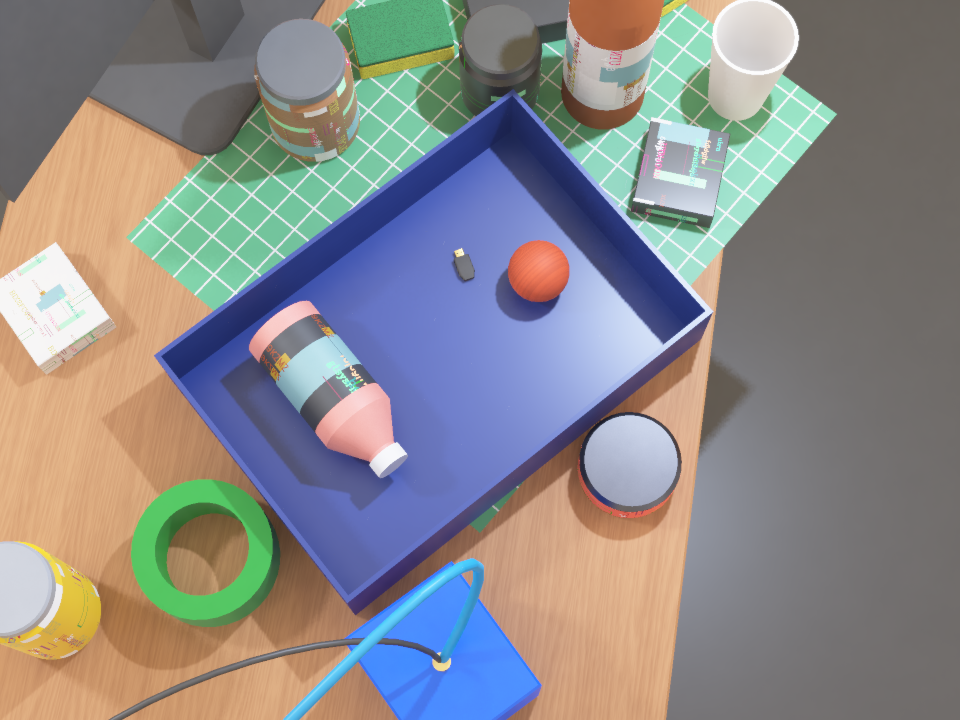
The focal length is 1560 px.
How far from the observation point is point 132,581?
1300 millimetres

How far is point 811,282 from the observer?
83.35 inches

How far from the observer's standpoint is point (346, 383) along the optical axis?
1278 mm

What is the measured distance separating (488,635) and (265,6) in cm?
62.7

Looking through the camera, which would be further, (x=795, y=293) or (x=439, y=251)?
(x=795, y=293)

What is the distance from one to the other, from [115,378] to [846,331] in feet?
3.611

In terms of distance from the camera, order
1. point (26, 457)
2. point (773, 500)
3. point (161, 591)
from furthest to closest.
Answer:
point (773, 500)
point (26, 457)
point (161, 591)

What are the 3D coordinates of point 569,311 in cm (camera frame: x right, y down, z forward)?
(7.8, -4.2, 136.2)

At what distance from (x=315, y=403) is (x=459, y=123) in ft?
1.013

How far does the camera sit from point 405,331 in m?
1.358

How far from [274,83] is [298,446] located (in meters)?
0.305

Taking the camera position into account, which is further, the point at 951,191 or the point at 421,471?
the point at 951,191

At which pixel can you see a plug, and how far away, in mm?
[464,265], 1368 mm

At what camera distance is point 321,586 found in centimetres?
129.8

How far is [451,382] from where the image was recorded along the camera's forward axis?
1344 millimetres

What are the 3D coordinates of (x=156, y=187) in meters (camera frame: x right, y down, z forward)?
(-0.290, -0.155, 1.401)

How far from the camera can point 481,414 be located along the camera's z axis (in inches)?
52.59

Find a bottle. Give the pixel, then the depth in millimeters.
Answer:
(328, 386), 1275 millimeters

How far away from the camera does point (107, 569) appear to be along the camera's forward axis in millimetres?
1303
